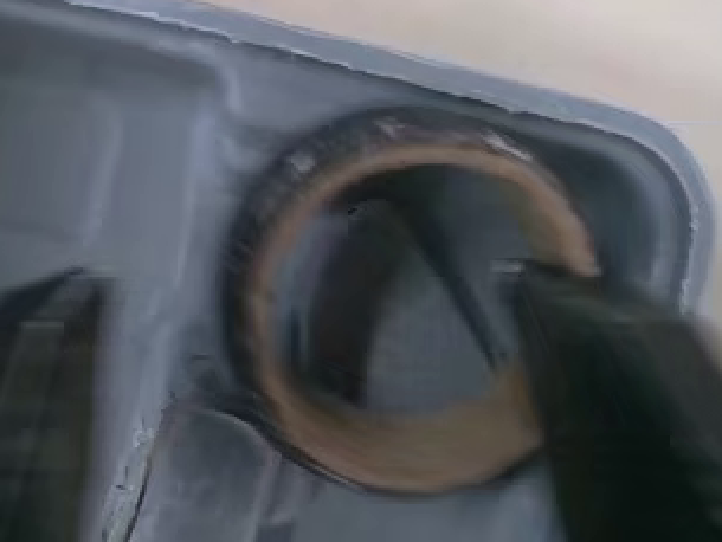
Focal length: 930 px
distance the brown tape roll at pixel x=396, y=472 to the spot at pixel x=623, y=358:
3.6 centimeters
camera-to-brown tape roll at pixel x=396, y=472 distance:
11.1 centimeters
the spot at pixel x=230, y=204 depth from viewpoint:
10.9 centimeters
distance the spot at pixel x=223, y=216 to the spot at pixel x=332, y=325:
1.9 centimeters
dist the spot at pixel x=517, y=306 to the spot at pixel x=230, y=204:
3.4 centimeters
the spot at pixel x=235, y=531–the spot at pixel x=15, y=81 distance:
5.9 centimeters
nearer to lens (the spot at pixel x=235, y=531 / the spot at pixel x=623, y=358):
the spot at pixel x=623, y=358
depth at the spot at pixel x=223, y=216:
10.9 centimeters
